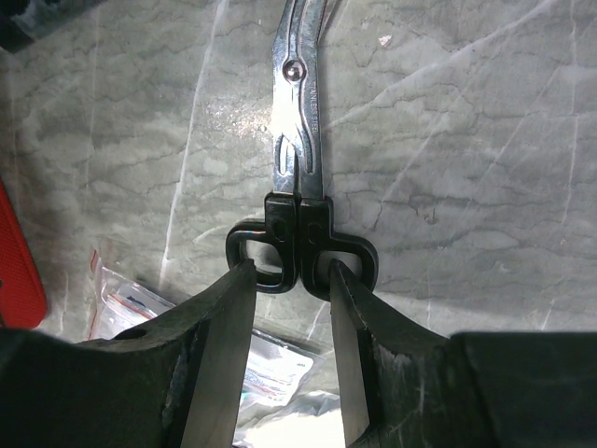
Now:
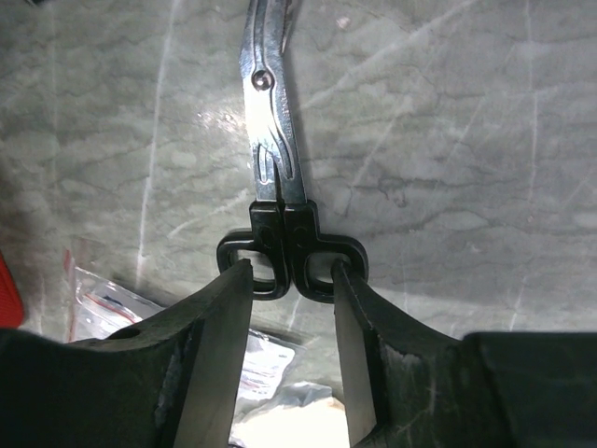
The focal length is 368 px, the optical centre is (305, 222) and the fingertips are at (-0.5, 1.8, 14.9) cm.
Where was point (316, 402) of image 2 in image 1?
[331, 412]
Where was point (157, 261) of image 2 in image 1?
[181, 265]
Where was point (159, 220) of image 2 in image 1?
[187, 225]
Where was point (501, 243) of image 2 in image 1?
[531, 264]
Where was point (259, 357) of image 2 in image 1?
[277, 365]
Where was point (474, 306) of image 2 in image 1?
[498, 325]
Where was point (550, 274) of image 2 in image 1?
[580, 298]
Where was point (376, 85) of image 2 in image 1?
[413, 103]
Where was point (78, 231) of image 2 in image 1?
[106, 231]
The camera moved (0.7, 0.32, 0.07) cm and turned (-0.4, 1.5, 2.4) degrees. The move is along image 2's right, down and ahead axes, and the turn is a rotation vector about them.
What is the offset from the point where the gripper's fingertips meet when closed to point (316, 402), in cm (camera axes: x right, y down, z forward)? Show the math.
Match in image 1: (331, 412)
Lens distortion: small
Corrected for the turn = (331, 412) rotated by (0.4, -1.5, -2.4) degrees = (329, 407)
Disparity in x = 329 − 316 = 13 px
Pixels from centre = 329 − 305 = 24 px
Depth = (focal length × move right − pixels from centre × move ahead) ÷ disparity = (368 × 0.7 − 24 × 0.07) ÷ 13 = (257.6 − 1.68) ÷ 13 = 255.92 ÷ 13 = 19.7 cm
Right of the camera ≈ 0.6 cm
Down from the camera ≈ 9.8 cm
From the fingertips = (right, down, depth) − fingertips = (0.6, 9.8, 19.7) − (-0.5, 1.8, 14.9) = (1.1, 8.0, 4.8) cm
Is that point where the fingertips would close? no
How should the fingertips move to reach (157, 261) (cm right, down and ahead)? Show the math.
Match in image 1: (181, 265)
Lens distortion: small
Corrected for the turn = (181, 265) rotated by (0.4, -1.5, -2.4) degrees = (172, 268)
Disparity in x = 172 − 157 = 15 px
Pixels from centre = 172 − 305 = -133 px
Depth = (focal length × move right − pixels from centre × move ahead) ÷ disparity = (368 × 0.7 − (-133) × 0.07) ÷ 15 = (257.6 − (-9.31)) ÷ 15 = 266.91 ÷ 15 = 17.8 cm
Right of the camera = (x − centre x) × depth ÷ focal length = (157 − 305) × 17.8 ÷ 368 = -7.2 cm
Down from the camera = (y − centre y) × depth ÷ focal length = (261 − 222) × 17.8 ÷ 368 = 1.9 cm
From the fingertips = (right, down, depth) − fingertips = (-7.2, 1.9, 17.8) − (-0.5, 1.8, 14.9) = (-6.7, 0.1, 2.9) cm
Is that point where the fingertips would close? no
